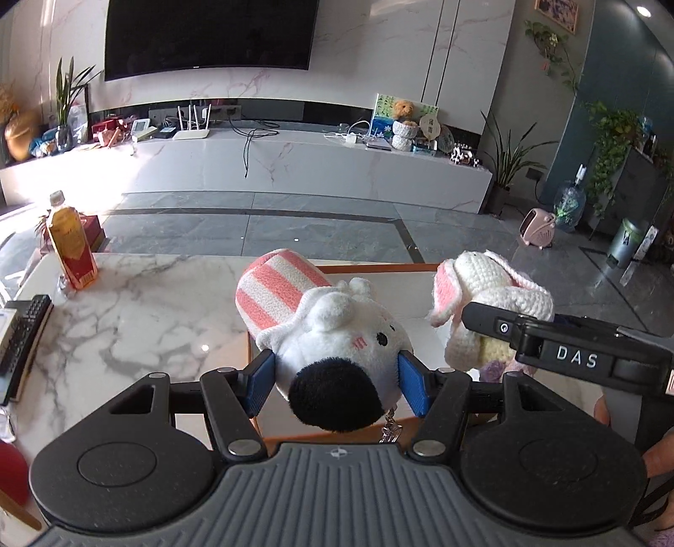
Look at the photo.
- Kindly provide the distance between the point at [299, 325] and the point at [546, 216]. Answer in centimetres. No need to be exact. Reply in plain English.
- The real-world distance between the point at [299, 325] and the point at [546, 216] is approximately 198 centimetres.
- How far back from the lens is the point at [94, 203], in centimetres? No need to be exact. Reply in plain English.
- The depth of the point at [94, 203] is 140 centimetres.
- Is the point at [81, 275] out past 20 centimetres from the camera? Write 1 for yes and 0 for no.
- 1
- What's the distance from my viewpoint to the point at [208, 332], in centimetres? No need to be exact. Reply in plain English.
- From the viewpoint of this photo, the point at [208, 332] is 42 centimetres away.
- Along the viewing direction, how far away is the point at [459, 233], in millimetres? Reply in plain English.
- The point at [459, 233] is at a depth of 1634 millimetres.
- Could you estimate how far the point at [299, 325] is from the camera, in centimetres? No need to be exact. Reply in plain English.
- In camera coordinates, the point at [299, 325] has a depth of 13 centimetres.
